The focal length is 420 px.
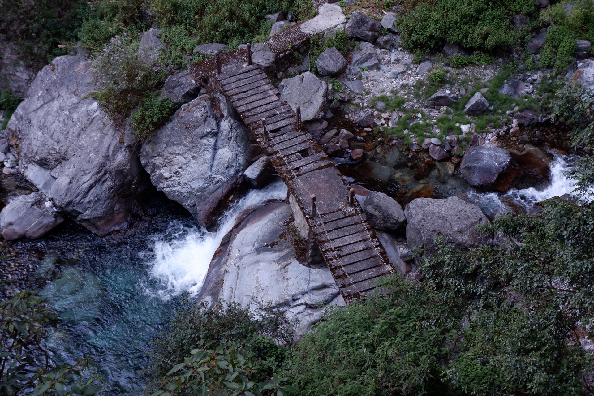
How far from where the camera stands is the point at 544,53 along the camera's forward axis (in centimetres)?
1358

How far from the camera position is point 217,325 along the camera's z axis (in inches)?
317

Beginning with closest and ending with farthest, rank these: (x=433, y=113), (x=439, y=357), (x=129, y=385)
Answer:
(x=439, y=357), (x=129, y=385), (x=433, y=113)

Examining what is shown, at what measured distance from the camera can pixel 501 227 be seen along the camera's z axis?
6.52 meters

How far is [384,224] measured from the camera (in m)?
10.5

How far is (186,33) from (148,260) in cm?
861

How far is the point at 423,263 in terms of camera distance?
693 cm

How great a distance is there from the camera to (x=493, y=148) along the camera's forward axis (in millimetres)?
12344

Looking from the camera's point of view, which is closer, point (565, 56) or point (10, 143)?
point (565, 56)

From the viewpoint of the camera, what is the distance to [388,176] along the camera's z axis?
12883 millimetres

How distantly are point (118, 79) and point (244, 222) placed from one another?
20.3 ft

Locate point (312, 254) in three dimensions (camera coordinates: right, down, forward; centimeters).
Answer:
(37, 134, 1003)

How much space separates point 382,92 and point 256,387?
11.8 metres

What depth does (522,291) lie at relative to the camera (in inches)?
218

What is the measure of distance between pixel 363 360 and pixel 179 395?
2578mm

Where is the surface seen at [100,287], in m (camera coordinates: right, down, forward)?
(-5.59, 2.56, 11.95)

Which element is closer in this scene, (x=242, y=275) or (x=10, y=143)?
(x=242, y=275)

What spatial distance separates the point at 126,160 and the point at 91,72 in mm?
3962

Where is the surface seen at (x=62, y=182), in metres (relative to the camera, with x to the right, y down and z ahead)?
(-7.64, -0.52, 13.69)

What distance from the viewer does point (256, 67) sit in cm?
1376

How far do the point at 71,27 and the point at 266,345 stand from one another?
654 inches

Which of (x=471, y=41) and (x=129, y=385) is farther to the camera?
(x=471, y=41)

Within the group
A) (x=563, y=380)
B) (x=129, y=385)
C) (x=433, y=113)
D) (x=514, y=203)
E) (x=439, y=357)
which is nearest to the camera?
(x=563, y=380)
